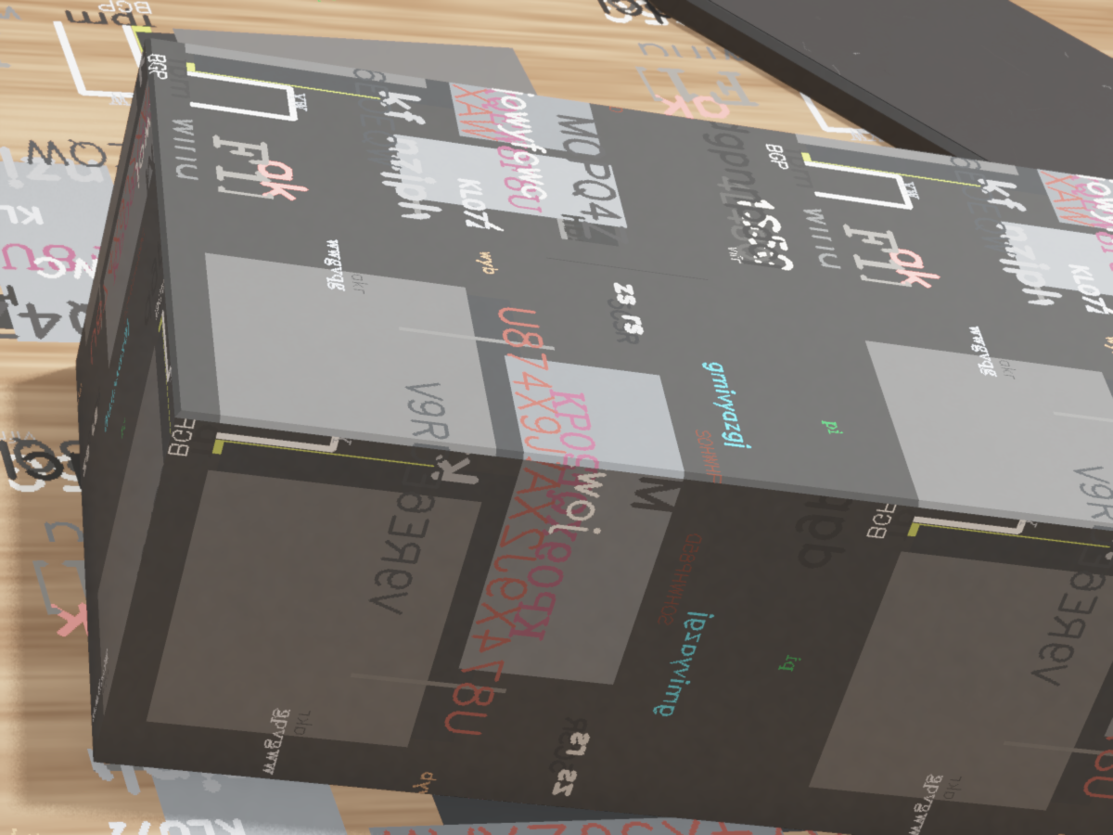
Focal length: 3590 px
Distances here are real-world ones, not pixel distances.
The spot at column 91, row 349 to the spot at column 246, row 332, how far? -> 3.4 inches.
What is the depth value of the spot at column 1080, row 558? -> 21.3 inches.
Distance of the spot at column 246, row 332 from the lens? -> 20.6 inches.
